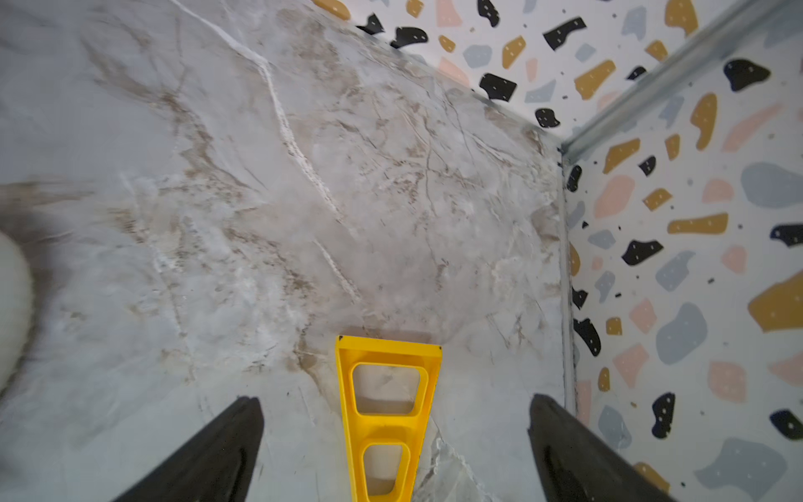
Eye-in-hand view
Does the yellow block at pixel (x=369, y=429) lie left or right of the jaws?
[A] left
[B] right
A
Where along the depth axis is the yellow block at pixel (x=369, y=429), counting from the camera?
[A] 8.7 in
[B] 4.9 in
A
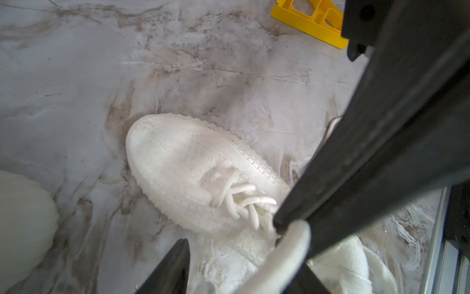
Does the shoe at pixel (x=203, y=177) lie left or right of the jaws?
[A] left
[B] right
A
Where along the depth axis is the shoe at pixel (x=203, y=177), counting from the camera?
[A] 4.8 in
[B] 8.4 in
A
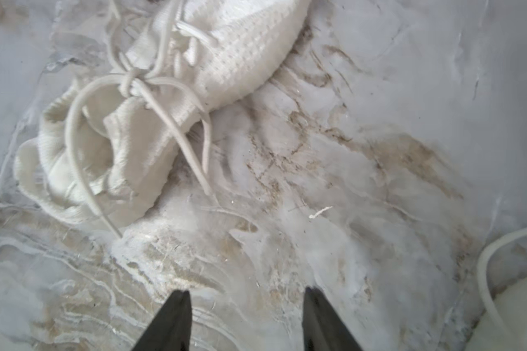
Does the knot at pixel (x=136, y=71) lie left or right of the jaws?
[A] left
[B] right
A
Where along the depth axis is the knot at pixel (x=136, y=71), counting from the camera?
[A] 4.5 in
[B] 8.8 in
[C] 12.3 in
[D] 6.3 in
D
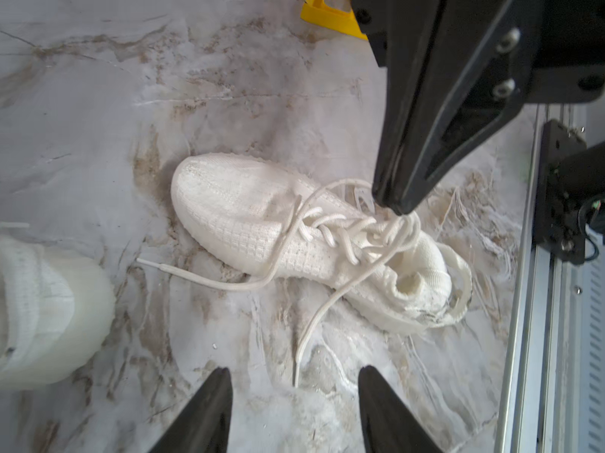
Does the shoe at pixel (x=263, y=218) lie left or right of the jaws?
[A] right
[B] left
B
Where along the depth axis is the yellow block at pixel (x=318, y=16), counting from the camera?
[A] 5.5 in
[B] 11.7 in
B
